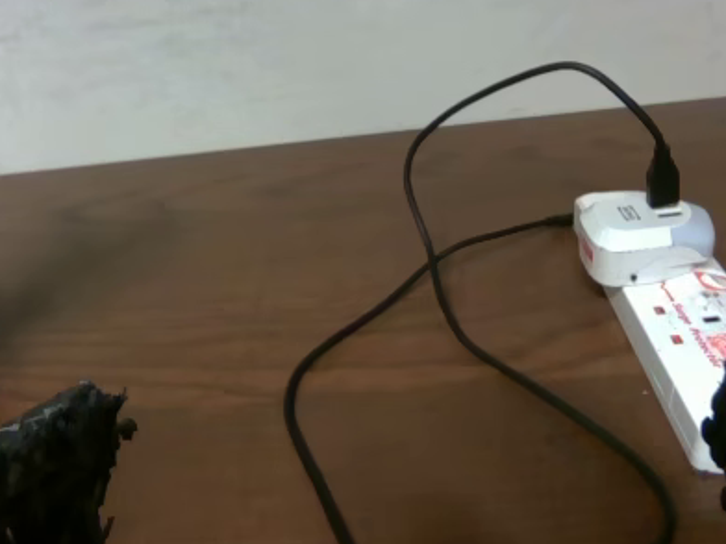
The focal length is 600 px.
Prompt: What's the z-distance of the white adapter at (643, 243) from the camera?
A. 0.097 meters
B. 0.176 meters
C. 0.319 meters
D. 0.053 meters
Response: C

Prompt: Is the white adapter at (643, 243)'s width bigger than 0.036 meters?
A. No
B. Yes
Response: B

